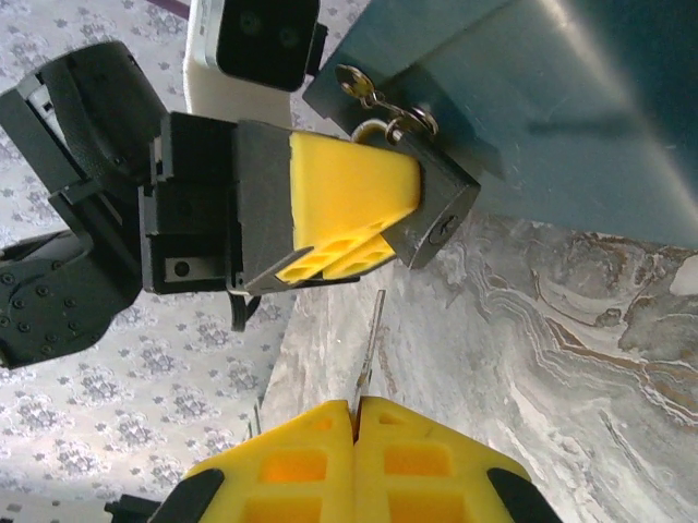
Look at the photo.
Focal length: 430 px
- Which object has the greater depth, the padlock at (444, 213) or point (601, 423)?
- Point (601, 423).
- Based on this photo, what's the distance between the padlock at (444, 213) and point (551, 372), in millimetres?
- ~95 millimetres.
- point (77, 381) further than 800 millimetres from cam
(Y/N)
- N.
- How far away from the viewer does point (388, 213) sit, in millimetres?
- ~109 millimetres.
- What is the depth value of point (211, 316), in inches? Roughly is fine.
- ~25 inches.
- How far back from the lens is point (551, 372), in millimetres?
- ~162 millimetres.
